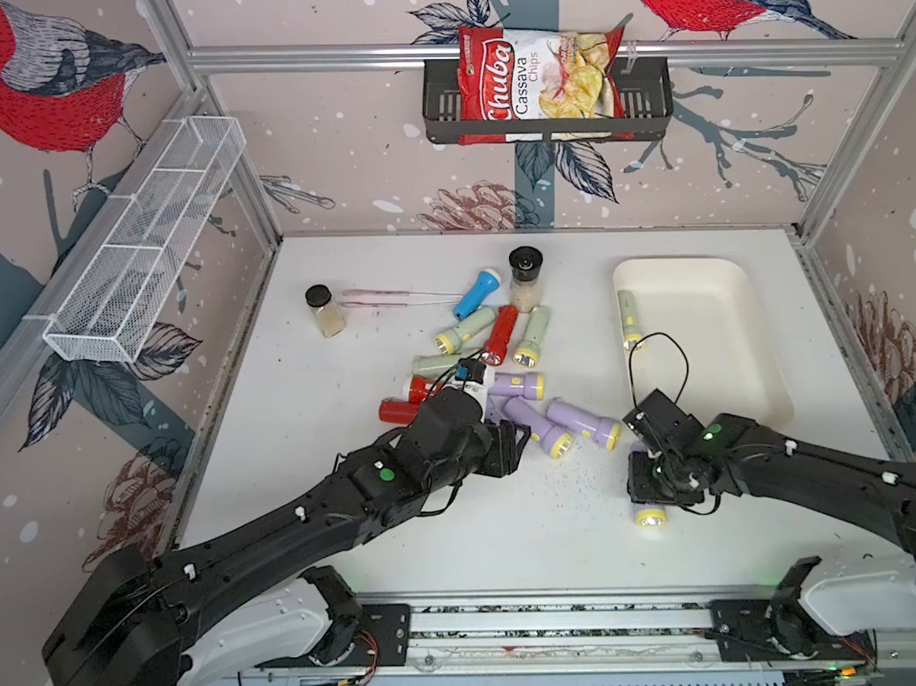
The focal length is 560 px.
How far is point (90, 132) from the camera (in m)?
0.765
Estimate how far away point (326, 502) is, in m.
0.534
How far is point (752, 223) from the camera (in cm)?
128.8
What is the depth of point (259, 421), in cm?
96.6
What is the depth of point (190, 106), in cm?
94.9
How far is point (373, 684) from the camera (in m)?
0.714
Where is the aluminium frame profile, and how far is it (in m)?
(642, 56), 0.958 m
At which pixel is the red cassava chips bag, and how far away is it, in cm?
(503, 73), 88.6 cm
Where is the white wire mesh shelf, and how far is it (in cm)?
(104, 312), 71.1 cm
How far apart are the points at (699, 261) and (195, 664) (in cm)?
94.5
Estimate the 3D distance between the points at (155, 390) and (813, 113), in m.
1.243
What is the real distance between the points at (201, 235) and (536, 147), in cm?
62.7
